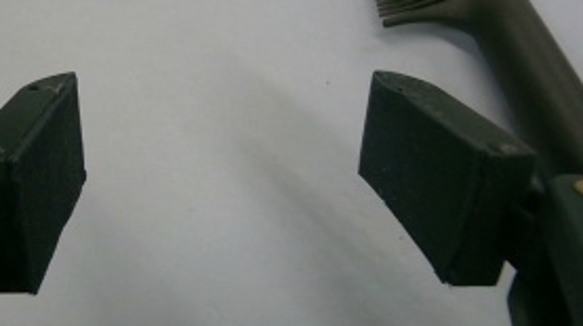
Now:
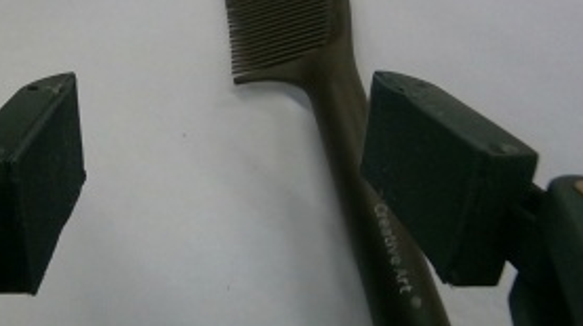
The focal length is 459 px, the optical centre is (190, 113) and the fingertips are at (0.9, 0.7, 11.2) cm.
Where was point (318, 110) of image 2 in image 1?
[491, 49]
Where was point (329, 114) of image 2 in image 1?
[507, 51]
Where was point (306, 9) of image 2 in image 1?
out of view
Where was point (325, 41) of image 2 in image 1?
out of view
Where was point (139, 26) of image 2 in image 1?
out of view
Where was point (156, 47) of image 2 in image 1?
out of view
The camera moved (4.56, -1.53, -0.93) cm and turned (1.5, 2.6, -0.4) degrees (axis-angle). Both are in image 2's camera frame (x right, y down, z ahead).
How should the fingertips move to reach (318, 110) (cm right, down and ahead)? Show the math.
In image 1: (491, 49)
Lens distortion: small
Corrected for the turn = (491, 49) rotated by (-1.5, -2.6, 0.4) degrees = (462, 65)
Parallax in x = 462 - 318 = 144 px
Pixels from centre = 462 - 190 = 272 px
Depth = (focal length * move right - pixels from centre * move ahead) / parallax = (459 * 4.56 - 272 * (-0.93)) / 144 = (2093.04 - (-252.96)) / 144 = 2346 / 144 = 16.3 cm
Right of the camera = (x - centre x) * depth / focal length = (318 - 190) * 16.3 / 459 = 4.5 cm
Down from the camera = (y - centre y) * depth / focal length = (110 - 113) * 16.3 / 459 = -0.1 cm
Offset = (right, down, depth) - fingertips = (4.5, -0.1, 16.3) - (0.9, 0.7, 11.2) = (3.6, -0.8, 5.1) cm
Between the fingers? no
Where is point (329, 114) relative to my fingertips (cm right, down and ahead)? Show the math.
In image 1: (507, 51)
Lens distortion: small
Corrected for the turn = (507, 51) rotated by (-1.5, -2.6, 0.4) degrees = (477, 67)
Parallax in x = 477 - 329 = 148 px
Pixels from centre = 477 - 190 = 287 px
Depth = (focal length * move right - pixels from centre * move ahead) / parallax = (459 * 4.56 - 287 * (-0.93)) / 148 = (2093.04 - (-266.91)) / 148 = 2359.95 / 148 = 15.9 cm
Right of the camera = (x - centre x) * depth / focal length = (329 - 190) * 15.9 / 459 = 4.8 cm
Down from the camera = (y - centre y) * depth / focal length = (114 - 113) * 15.9 / 459 = 0.0 cm
Offset = (right, down, depth) - fingertips = (4.8, 0.0, 15.9) - (0.9, 0.7, 11.2) = (3.9, -0.7, 4.7) cm
Between the fingers? no
